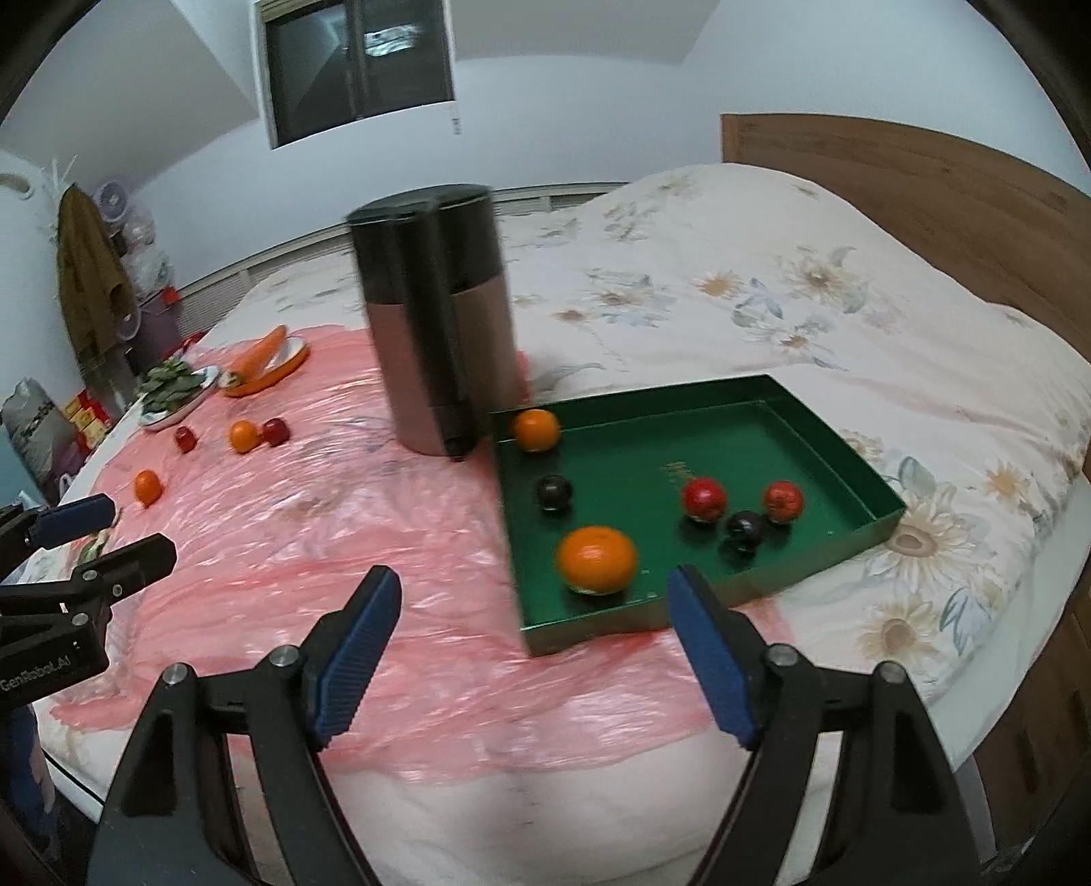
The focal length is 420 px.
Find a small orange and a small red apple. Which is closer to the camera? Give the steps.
Small orange: pixel (596, 558), depth ≈ 23.0 cm
Small red apple: pixel (274, 432), depth ≈ 41.4 cm
Depths: 23.0 < 41.4
Answer: small orange
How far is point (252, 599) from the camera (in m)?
0.245
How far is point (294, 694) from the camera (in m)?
0.063
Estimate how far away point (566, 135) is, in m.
1.577
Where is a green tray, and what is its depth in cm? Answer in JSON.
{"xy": [631, 447], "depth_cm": 36.3}
